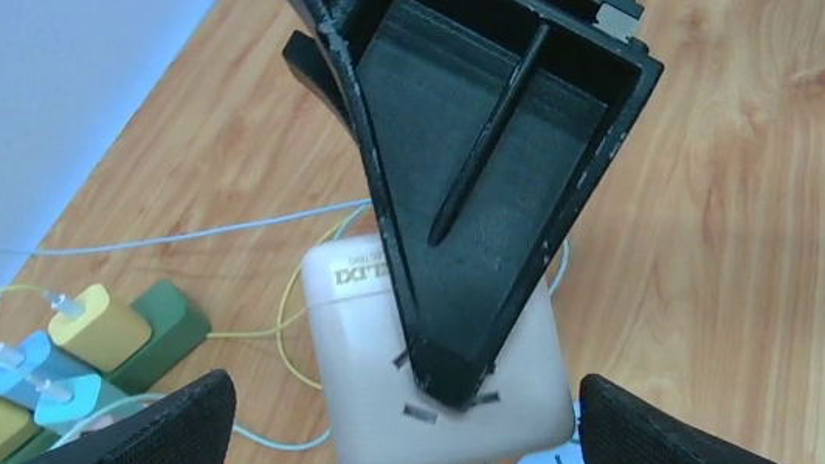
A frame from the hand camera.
Let me know whether the plug at (96, 326) exceeds 12 cm in width.
no

Can you tell me which is farther away, the plug at (96, 326) or the white USB charger at (393, 433)? Tell me briefly.
I think the plug.

Judging from the image, how far is the white USB charger at (393, 433) from the plug at (96, 326)? Tell me briefly.
I'd say 30.1 cm.

